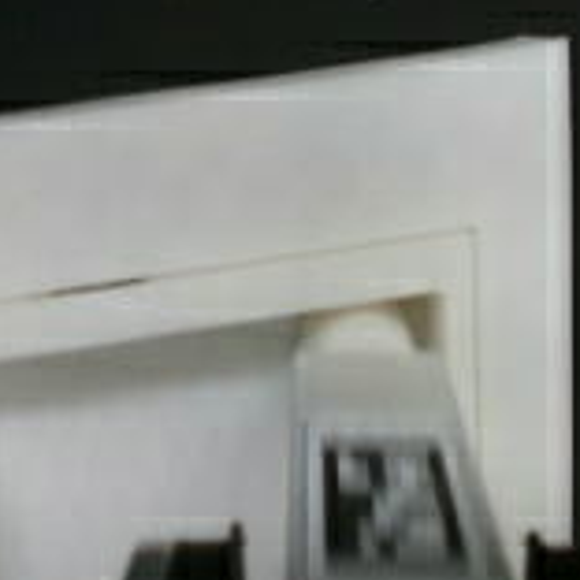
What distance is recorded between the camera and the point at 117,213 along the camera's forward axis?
12.6cm

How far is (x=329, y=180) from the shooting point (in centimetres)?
12.3

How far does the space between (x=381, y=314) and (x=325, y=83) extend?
3.2 cm

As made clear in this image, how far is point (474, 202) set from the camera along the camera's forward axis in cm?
12.2

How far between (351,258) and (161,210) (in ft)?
0.131

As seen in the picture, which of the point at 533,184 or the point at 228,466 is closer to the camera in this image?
the point at 533,184

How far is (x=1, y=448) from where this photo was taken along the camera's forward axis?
0.161 m

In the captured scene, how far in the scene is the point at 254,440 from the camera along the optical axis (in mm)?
158

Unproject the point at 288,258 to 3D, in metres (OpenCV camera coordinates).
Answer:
(0.000, -0.004, 0.125)

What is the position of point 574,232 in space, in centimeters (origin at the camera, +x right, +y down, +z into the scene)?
(7.5, -0.9, 14.9)

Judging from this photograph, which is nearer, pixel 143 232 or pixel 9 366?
pixel 143 232

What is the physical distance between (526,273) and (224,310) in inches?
2.56

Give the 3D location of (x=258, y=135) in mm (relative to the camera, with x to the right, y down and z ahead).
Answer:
(-6, -18, 122)

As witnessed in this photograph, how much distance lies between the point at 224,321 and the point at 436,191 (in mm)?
48

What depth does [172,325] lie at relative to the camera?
0.421ft

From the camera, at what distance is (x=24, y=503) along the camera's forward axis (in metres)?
0.163

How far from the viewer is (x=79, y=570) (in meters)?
0.165

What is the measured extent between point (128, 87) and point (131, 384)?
0.043 meters

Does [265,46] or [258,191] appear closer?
[258,191]

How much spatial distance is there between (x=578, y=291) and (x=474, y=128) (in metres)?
0.054

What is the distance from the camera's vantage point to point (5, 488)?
16.3 centimetres
